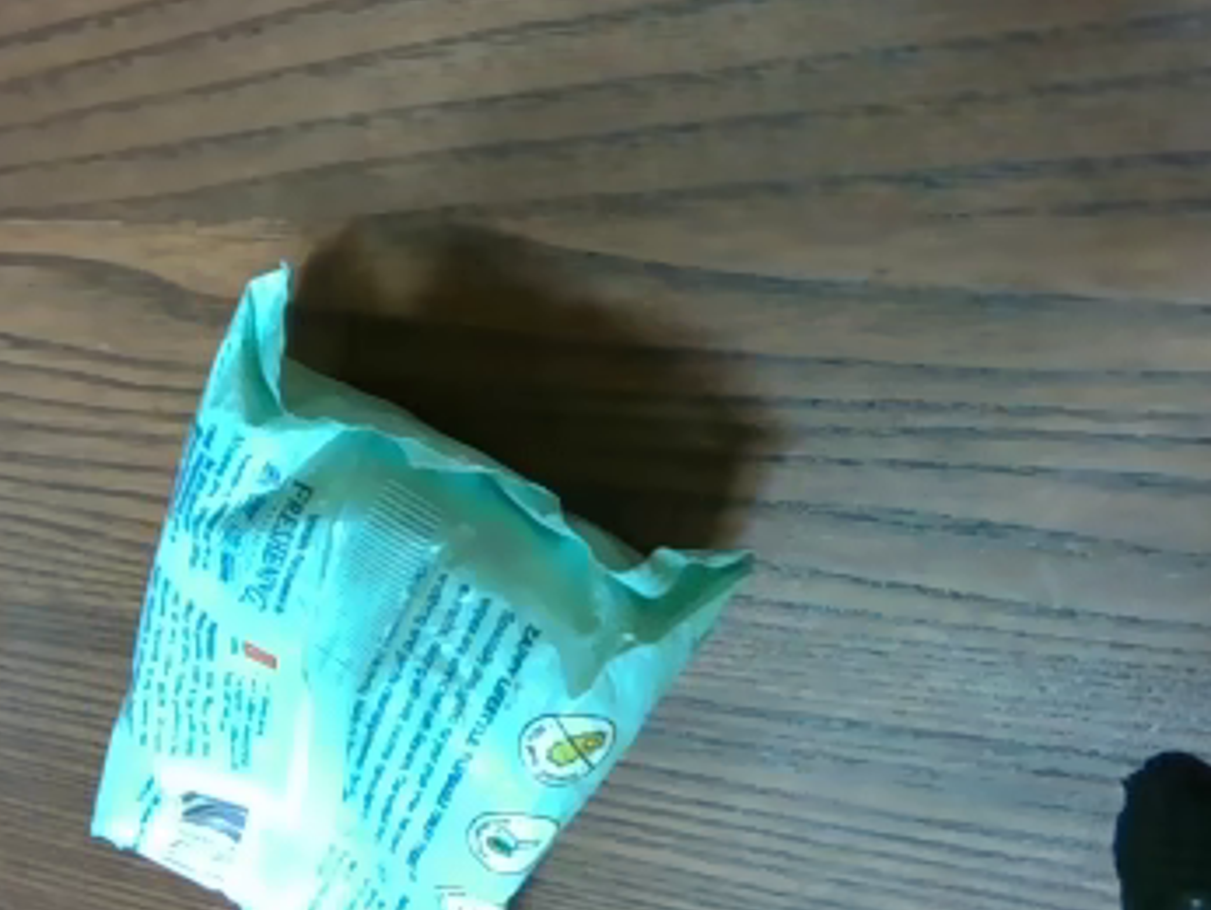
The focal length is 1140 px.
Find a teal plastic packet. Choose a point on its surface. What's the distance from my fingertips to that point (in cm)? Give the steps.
Where the fingertips would meet: pixel (576, 807), depth: about 9.5 cm
Teal plastic packet: pixel (414, 645), depth: about 14.1 cm
Forward = object depth - fingertip depth = 14.1 - 9.5 = 4.6 cm
Right of the fingertips: about -2.0 cm
Down from the fingertips: about -0.3 cm
Straight-line distance = sqrt(forward^2 + right^2 + down^2) = sqrt(4.6^2 + (-2.0)^2 + (-0.3)^2) = 5.0 cm
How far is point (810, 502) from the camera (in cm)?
15.0
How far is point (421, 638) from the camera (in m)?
0.141
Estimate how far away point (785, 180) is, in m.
0.135
